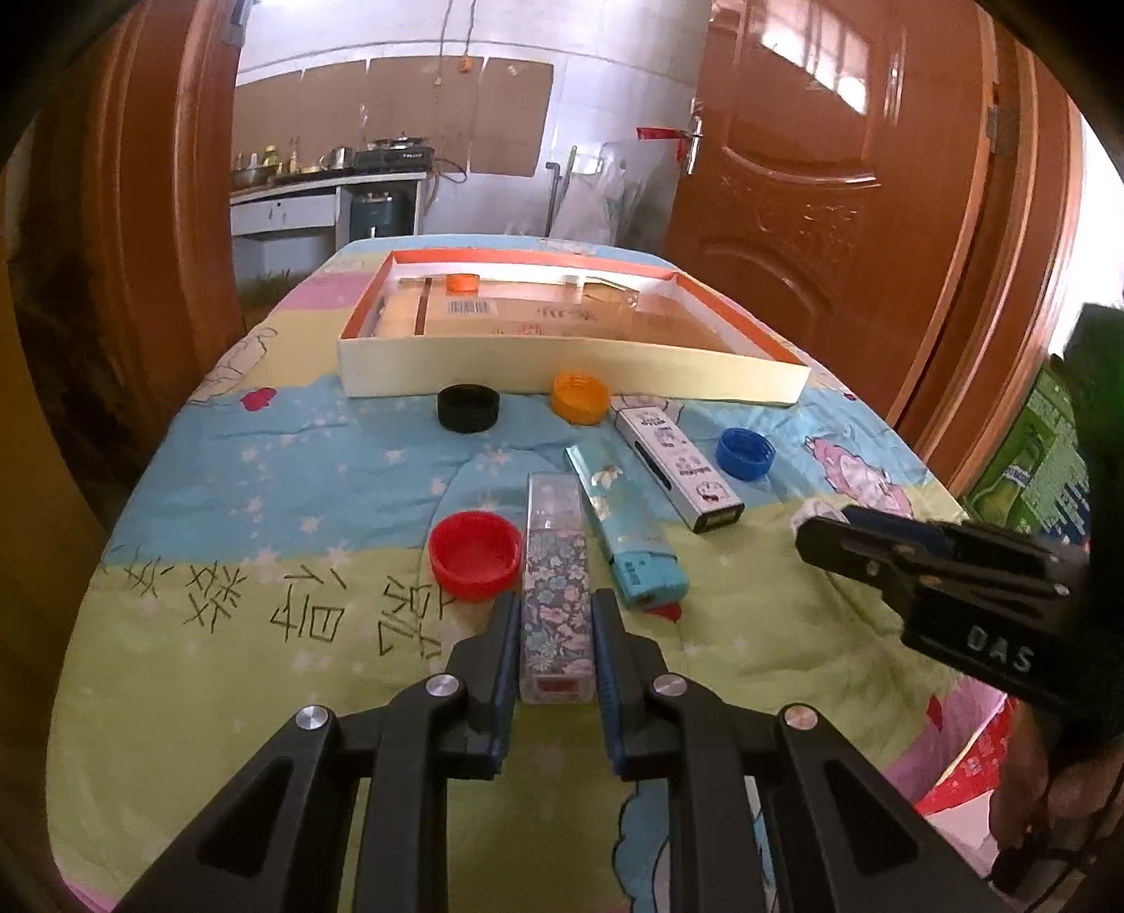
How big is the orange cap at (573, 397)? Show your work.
Physical size ≈ 3.0 cm
Opposite edges: (551, 395), (609, 402)
Size in the image = √((609 − 551)² + (402 − 395)²) = 58 px
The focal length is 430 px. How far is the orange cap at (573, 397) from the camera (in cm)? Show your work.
Distance from the camera = focal length × physical size / size in the image = 430 × 3.0 / 58 = 22.2 cm
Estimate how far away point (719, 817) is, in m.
0.044
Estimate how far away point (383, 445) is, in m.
0.181
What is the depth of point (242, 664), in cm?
9.6
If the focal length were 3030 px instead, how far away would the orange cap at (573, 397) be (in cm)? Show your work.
Distance from the camera = focal length × physical size / size in the image = 3030 × 3.0 / 58 = 156.7 cm
